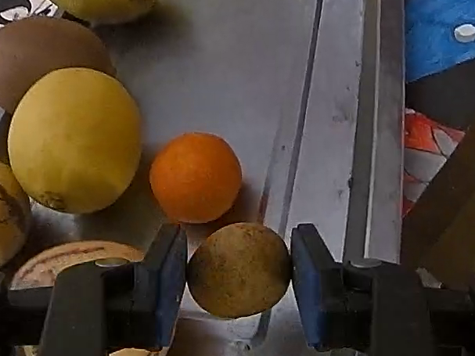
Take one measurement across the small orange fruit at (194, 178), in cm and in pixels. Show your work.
True size: about 3.4 cm
Edges: (158, 205), (234, 151)
Apparent size = sqrt((234 - 158)^2 + (205 - 151)^2) = 93 px
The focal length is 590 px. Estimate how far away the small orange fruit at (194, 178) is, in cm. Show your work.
Depth = focal length * true size / apparent size = 590 * 3.4 / 93 = 21.6 cm
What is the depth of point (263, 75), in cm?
26.4
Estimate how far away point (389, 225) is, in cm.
17.7
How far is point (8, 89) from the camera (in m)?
0.27
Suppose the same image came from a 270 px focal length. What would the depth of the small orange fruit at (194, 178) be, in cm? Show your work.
Depth = focal length * true size / apparent size = 270 * 3.4 / 93 = 9.9 cm
